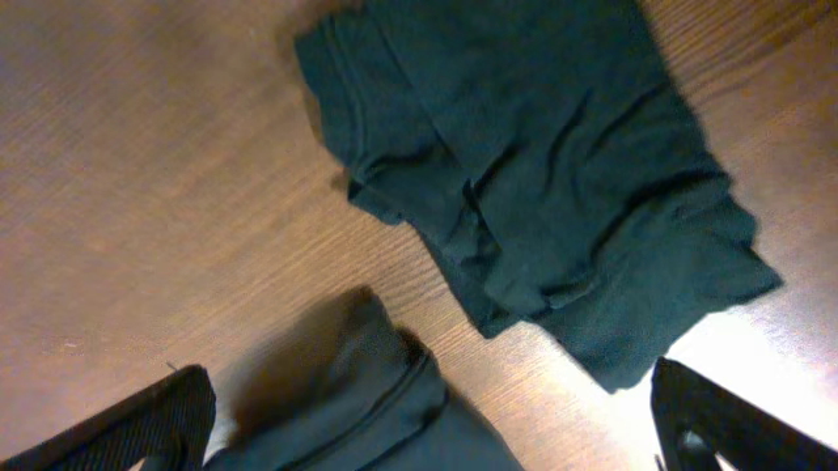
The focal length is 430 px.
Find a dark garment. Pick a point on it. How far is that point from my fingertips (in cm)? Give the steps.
Where the fingertips would meet: pixel (414, 389), depth ≈ 9.5 cm
Dark garment: pixel (513, 130), depth ≈ 21.6 cm
Forward = object depth − fingertip depth = 21.6 − 9.5 = 12.1 cm
Right of the fingertips ≈ 5.0 cm
Down from the fingertips ≈ -8.8 cm
Total distance = √(forward² + right² + down²) = √(12.1² + 5.0² + (-8.8)²) = 15.8 cm
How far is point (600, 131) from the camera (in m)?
0.218
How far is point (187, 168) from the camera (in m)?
0.226
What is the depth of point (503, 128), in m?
0.215
